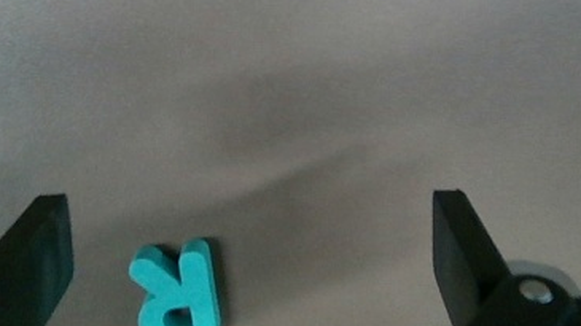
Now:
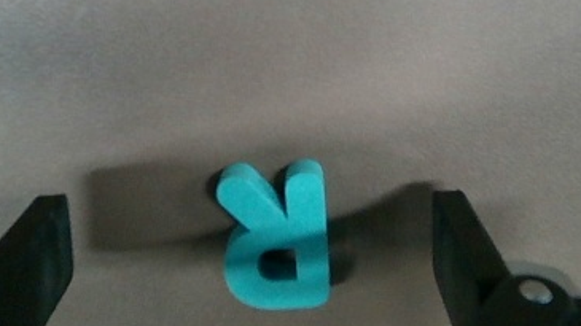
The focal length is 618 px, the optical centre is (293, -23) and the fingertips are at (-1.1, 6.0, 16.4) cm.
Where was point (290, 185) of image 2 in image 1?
[182, 260]
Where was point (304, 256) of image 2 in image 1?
[197, 311]
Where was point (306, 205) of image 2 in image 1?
[195, 275]
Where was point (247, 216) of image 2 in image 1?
[152, 286]
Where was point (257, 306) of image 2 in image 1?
out of view
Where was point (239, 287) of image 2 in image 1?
out of view
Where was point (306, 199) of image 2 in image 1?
[194, 270]
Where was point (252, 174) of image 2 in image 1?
[156, 253]
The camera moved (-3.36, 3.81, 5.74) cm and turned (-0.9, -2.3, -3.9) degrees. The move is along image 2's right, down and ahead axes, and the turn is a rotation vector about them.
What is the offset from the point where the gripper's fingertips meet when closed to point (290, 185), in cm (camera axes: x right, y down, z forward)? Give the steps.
Same point in image 1: (182, 260)
Lens distortion: small
With the camera's turn undone = (182, 260) rotated by (0.9, 2.3, 3.9) degrees = (190, 239)
Disparity in x = 190 − 290 = -100 px
Pixels from centre = 190 − 293 = -103 px
Depth = (focal length × move right − pixels from centre × move ahead) / disparity = (618 × (-3.36) − (-103) × 5.74) / (-100) = (-2076.48 − (-591.22)) / (-100) = -1485.26 / (-100) = 14.9 cm
Right of the camera = (x − centre x) × depth / focal length = (290 − 293) × 14.9 / 618 = -0.1 cm
Down from the camera = (y − centre y) × depth / focal length = (185 − (-23)) × 14.9 / 618 = 5.0 cm
Offset = (right, down, depth) − fingertips = (-0.1, 5.0, 14.9) − (-1.1, 6.0, 16.4) = (1.0, -1.0, -1.5) cm
Between the fingers? maybe
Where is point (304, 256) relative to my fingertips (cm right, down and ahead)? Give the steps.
Same point in image 1: (197, 311)
Lens distortion: small
With the camera's turn undone = (197, 311) rotated by (0.9, 2.3, 3.9) degrees = (201, 290)
Disparity in x = 201 − 304 = -103 px
Pixels from centre = 201 − 293 = -92 px
Depth = (focal length × move right − pixels from centre × move ahead) / disparity = (618 × (-3.36) − (-92) × 5.74) / (-103) = (-2076.48 − (-528.08)) / (-103) = -1548.4 / (-103) = 15.0 cm
Right of the camera = (x − centre x) × depth / focal length = (304 − 293) × 15.0 / 618 = 0.3 cm
Down from the camera = (y − centre y) × depth / focal length = (256 − (-23)) × 15.0 / 618 = 6.8 cm
Offset = (right, down, depth) − fingertips = (0.3, 6.8, 15.0) − (-1.1, 6.0, 16.4) = (1.4, 0.8, -1.4) cm
Between the fingers? yes
